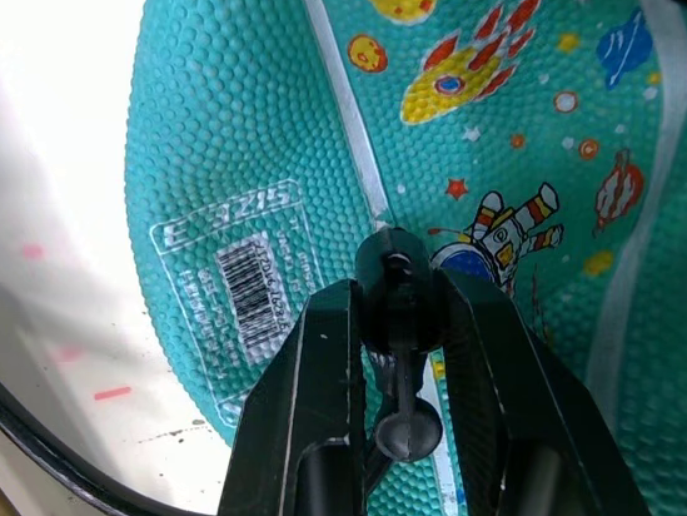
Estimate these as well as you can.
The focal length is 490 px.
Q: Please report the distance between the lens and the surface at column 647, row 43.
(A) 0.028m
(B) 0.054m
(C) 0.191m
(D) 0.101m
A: D
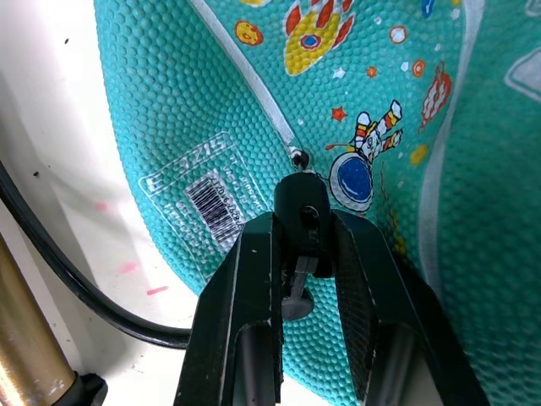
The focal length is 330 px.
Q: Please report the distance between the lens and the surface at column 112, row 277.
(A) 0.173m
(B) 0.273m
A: A
